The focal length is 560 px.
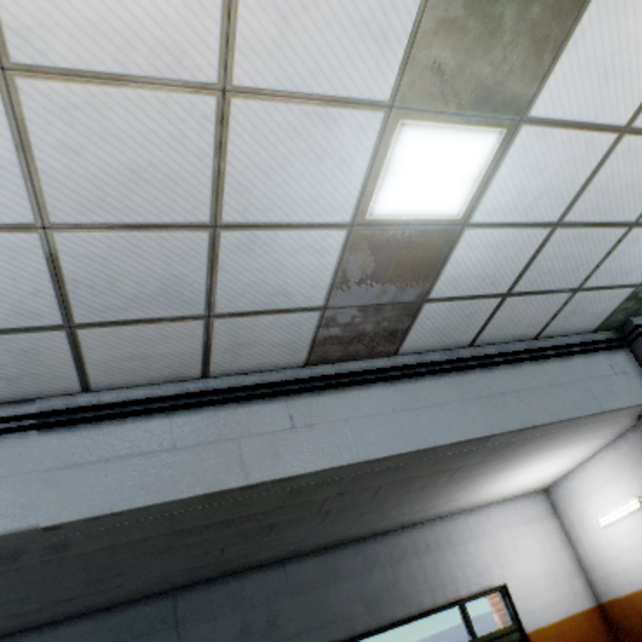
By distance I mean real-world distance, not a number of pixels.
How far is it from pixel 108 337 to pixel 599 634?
738 centimetres

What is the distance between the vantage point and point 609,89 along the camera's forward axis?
3344 millimetres

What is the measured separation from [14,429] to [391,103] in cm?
345

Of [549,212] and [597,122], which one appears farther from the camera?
[549,212]

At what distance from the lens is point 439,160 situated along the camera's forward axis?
3509 mm

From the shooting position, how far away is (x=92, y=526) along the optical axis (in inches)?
167

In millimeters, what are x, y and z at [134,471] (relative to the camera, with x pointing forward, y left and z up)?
(4319, 1349, -1138)

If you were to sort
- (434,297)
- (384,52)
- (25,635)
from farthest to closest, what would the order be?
(25,635)
(434,297)
(384,52)

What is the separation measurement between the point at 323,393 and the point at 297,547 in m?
2.58

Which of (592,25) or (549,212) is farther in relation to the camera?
(549,212)

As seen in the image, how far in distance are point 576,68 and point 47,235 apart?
312 cm

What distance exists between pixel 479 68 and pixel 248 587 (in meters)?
6.12

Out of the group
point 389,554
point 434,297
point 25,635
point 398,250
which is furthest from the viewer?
point 389,554

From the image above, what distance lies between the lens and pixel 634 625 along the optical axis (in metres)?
6.61

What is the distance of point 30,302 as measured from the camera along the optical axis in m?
3.70

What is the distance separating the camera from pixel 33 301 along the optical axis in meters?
3.70

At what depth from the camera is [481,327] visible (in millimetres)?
5416

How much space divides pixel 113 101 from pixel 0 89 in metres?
0.42

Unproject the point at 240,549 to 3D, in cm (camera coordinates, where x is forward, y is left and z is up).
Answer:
(589, 81, -243)

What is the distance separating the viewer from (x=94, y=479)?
424 cm

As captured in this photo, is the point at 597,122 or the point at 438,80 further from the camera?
the point at 597,122

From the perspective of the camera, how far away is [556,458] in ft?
22.0

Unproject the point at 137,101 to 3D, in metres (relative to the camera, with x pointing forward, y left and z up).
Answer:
(2.81, 0.81, 1.00)
